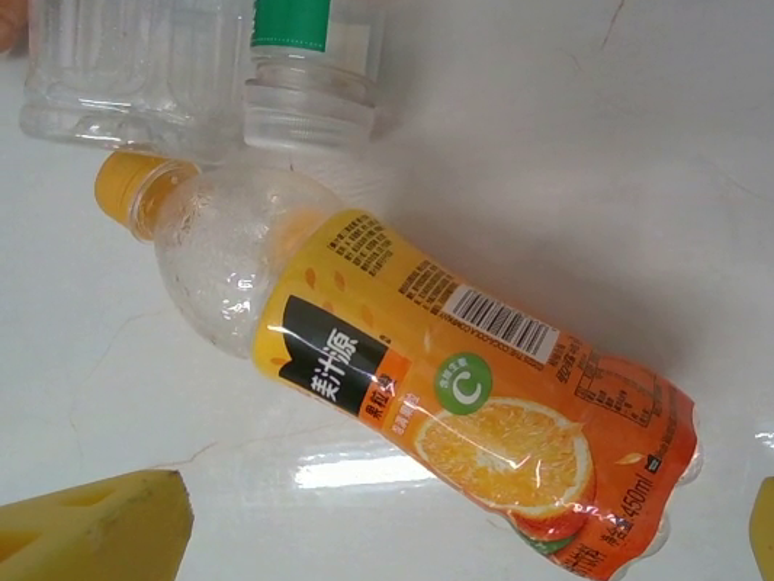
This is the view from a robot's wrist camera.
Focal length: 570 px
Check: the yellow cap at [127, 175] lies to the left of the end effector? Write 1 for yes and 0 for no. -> 1
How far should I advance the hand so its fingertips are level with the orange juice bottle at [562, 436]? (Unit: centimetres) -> 5.0 centimetres ahead.
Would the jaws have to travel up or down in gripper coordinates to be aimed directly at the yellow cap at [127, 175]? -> Go up.
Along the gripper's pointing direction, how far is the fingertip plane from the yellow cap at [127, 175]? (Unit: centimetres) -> 11.4 centimetres forward.
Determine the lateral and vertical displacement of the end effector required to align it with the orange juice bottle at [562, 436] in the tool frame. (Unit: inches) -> It's 1.0 inches right and 1.1 inches down.
